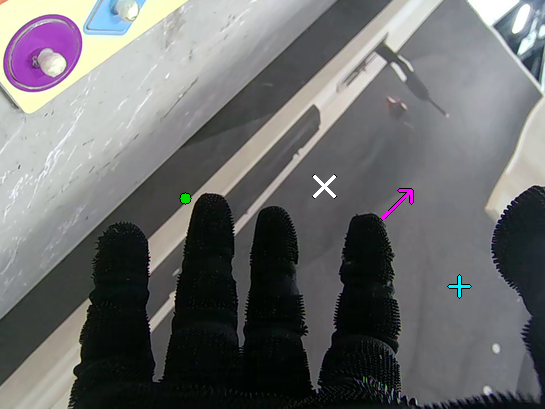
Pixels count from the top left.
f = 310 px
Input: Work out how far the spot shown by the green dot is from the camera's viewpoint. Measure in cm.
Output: It's about 52.1 cm away.
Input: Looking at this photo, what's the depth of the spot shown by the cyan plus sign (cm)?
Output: Depth: 69.4 cm.
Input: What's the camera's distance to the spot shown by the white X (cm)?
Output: The spot shown by the white X sits about 62.8 cm away.
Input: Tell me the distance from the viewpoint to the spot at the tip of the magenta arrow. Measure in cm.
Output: 70.7 cm from the camera.
